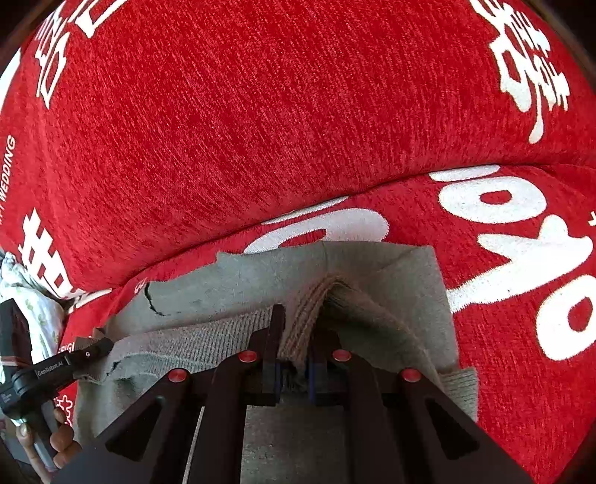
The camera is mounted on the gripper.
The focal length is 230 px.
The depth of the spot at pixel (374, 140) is 14.4 centimetres.
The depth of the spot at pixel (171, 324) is 20.4 centimetres.
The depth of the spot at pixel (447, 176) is 18.1 centimetres.
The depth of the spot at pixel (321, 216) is 21.8 centimetres.
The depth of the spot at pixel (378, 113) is 12.6 centimetres.
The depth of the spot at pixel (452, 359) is 9.1 centimetres.
